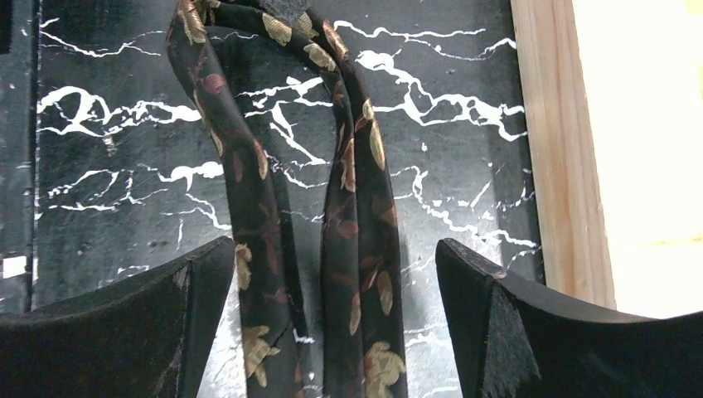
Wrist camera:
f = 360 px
<question>What lateral correction lines the TCP up with the fabric at (360,273) in mm?</question>
<answer>Right 12 millimeters.</answer>
<question>Approach-axis distance from fingertips to the fabric at (360,273), please. Give it in mm.</question>
<answer>5 millimeters.</answer>
